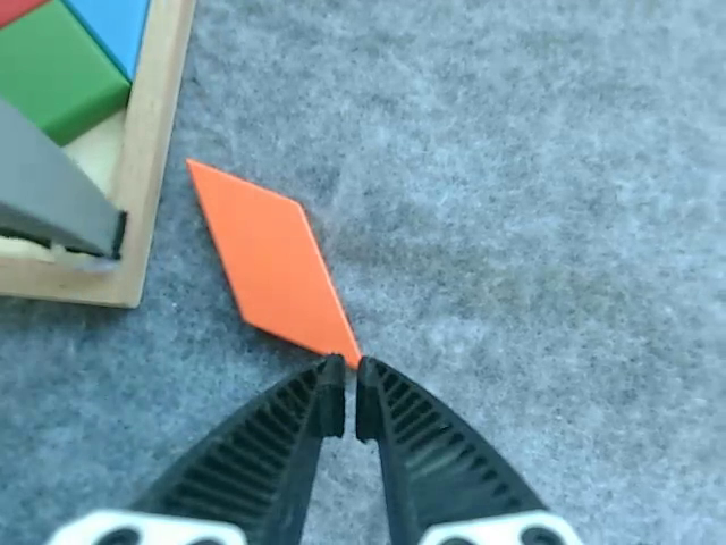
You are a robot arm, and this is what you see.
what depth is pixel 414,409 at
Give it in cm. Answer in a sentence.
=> From the lens, pixel 414,409 is about 10.2 cm away.
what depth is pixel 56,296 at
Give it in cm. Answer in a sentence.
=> From the lens, pixel 56,296 is about 13.2 cm away.
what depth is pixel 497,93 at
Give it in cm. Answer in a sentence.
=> From the lens, pixel 497,93 is about 16.3 cm away.
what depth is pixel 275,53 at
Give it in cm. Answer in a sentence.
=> From the lens, pixel 275,53 is about 15.9 cm away.
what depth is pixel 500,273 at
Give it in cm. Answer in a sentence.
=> From the lens, pixel 500,273 is about 15.0 cm away.
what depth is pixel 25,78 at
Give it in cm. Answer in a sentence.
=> From the lens, pixel 25,78 is about 13.8 cm away.
